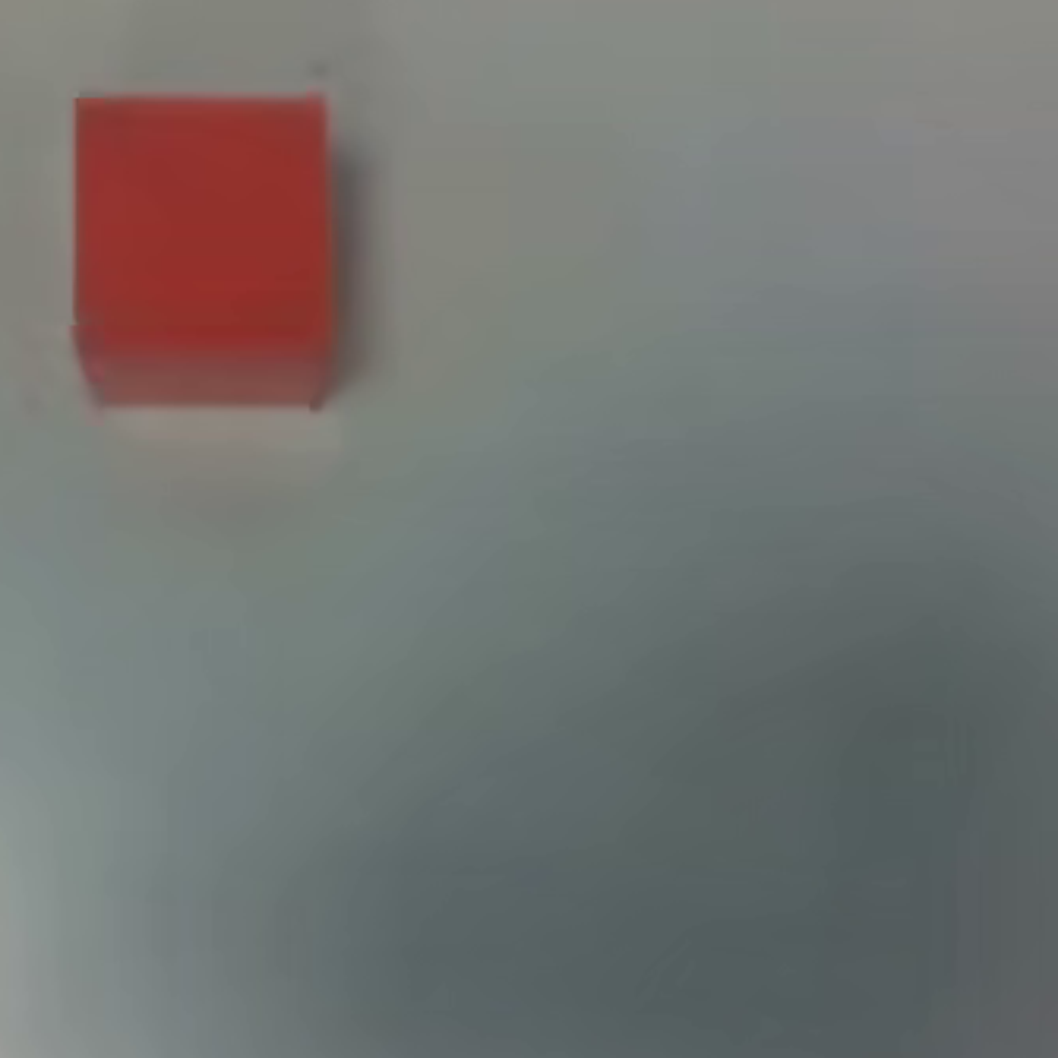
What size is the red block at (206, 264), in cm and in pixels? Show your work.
Physical size ≈ 4.7 cm
Edge pixels: (206, 96), (206, 405)
Apparent size = 405 - 96 = 309 px
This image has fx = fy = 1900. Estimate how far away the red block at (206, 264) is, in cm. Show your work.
Distance = focal length · physical size / apparent size = 1900 · 4.7 / 309 = 28.9 cm
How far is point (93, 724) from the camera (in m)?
0.298
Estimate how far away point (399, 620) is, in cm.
30.1
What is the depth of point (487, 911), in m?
0.295
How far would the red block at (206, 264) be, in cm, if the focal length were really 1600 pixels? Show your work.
Distance = focal length · physical size / apparent size = 1600 · 4.7 / 309 = 24.3 cm
